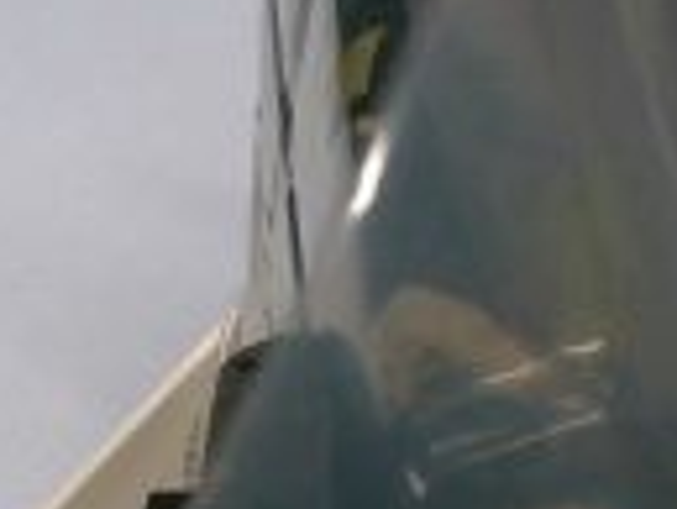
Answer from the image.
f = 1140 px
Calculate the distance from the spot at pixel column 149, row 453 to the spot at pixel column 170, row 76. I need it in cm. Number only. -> 15.0
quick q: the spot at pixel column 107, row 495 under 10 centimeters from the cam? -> nope
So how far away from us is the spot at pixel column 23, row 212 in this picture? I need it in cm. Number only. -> 33.6
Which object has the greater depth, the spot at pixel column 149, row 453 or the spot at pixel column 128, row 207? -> spot at pixel column 128, row 207
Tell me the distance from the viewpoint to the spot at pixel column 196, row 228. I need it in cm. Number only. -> 33.0
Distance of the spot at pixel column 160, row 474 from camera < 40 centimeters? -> yep
